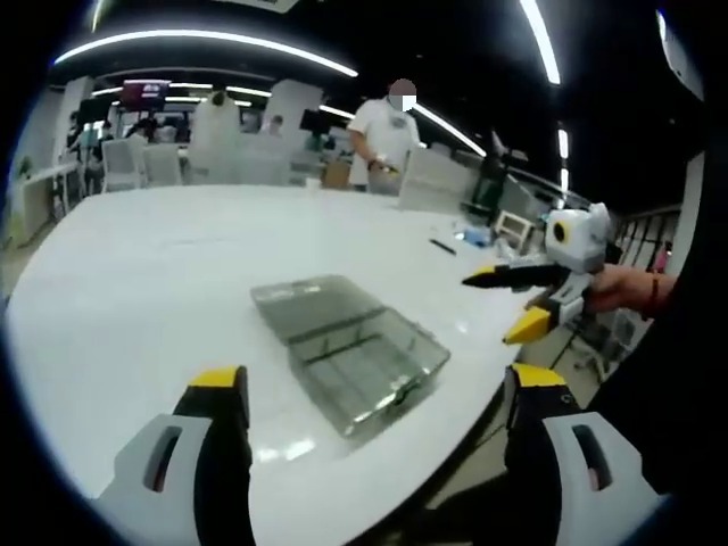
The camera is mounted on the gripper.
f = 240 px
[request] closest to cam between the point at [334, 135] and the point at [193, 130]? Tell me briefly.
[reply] That would be the point at [193, 130].
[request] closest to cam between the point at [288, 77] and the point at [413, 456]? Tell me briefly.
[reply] That would be the point at [413, 456].
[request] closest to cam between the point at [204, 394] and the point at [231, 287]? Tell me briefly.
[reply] That would be the point at [204, 394].
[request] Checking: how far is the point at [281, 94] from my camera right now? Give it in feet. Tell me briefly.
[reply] I'd say 12.7 feet.
